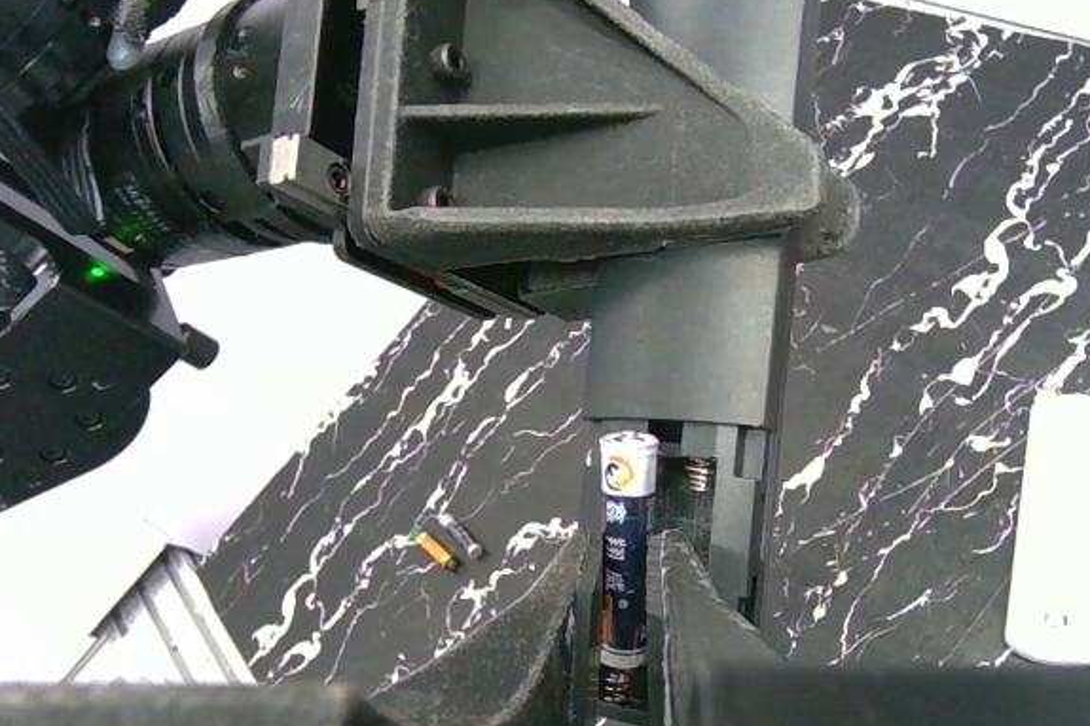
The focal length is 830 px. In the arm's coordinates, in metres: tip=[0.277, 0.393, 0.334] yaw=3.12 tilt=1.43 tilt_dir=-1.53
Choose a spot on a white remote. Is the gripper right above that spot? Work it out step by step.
White remote: pixel (1066, 529)
Going straight down, the gripper lands at: (625, 549)
Offset right in the picture ≈ 0.098 m
Offset up in the picture ≈ 0.111 m
Picture right, in the arm's axes = (cos(yaw), sin(yaw)) = (cos(3.12), sin(3.12)) = (-1.000, 0.022)
Picture up, in the arm's axes = (-sin(yaw), cos(yaw)) = (-0.022, -1.000)
Move = offset right * picture right + offset up * picture up = 0.098 * (-1.000, 0.022) + 0.111 * (-0.022, -1.000) = (-0.100, -0.109) m
Target = tip + move = (0.277, 0.393) + (-0.100, -0.109) = (0.177, 0.284) m
Distance to move = sqrt((-0.100)^2 + (-0.109)^2) = 0.148 m
Lined up (within 0.02 m)? 0.148 >= 0.02, so no
